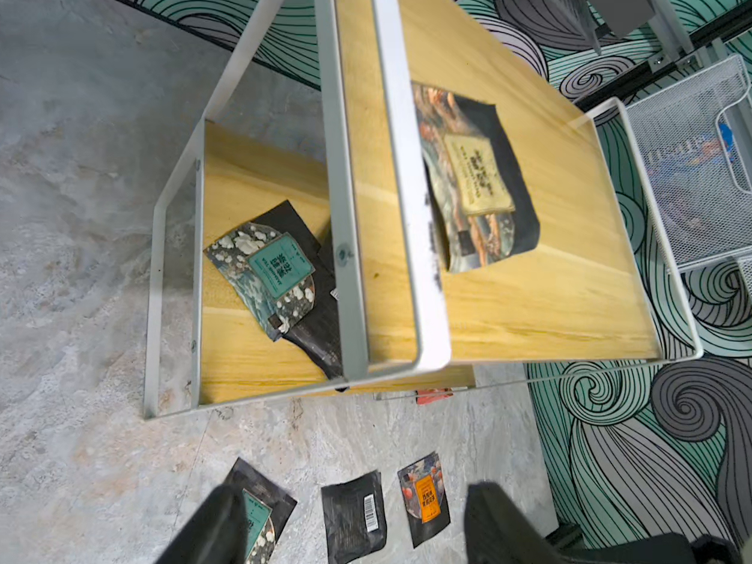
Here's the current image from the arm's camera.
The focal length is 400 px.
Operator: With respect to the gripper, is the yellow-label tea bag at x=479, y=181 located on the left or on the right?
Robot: Confirmed: right.
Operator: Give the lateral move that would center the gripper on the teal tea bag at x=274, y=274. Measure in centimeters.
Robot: 6.1 cm left.
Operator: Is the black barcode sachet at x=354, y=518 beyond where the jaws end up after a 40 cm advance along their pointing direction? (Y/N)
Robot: N.
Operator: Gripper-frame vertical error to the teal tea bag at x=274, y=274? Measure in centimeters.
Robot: The up/down offset of the teal tea bag at x=274, y=274 from the tool axis, in the tool frame, is 4.9 cm down.
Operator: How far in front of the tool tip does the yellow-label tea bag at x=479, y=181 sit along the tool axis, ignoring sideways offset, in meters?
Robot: Around 0.122 m forward.
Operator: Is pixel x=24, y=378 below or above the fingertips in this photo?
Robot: In the photo, pixel x=24, y=378 is above the fingertips.
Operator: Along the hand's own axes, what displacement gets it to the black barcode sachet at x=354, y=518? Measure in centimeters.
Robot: It's 0.2 cm left, 36.5 cm down and 24.0 cm forward in the gripper's frame.
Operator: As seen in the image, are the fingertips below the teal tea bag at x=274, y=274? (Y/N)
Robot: Y.
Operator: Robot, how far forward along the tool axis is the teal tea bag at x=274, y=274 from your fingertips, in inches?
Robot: About 8.1 in.
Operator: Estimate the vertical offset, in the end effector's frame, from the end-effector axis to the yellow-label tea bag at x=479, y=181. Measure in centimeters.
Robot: It's 3.9 cm up in the gripper's frame.
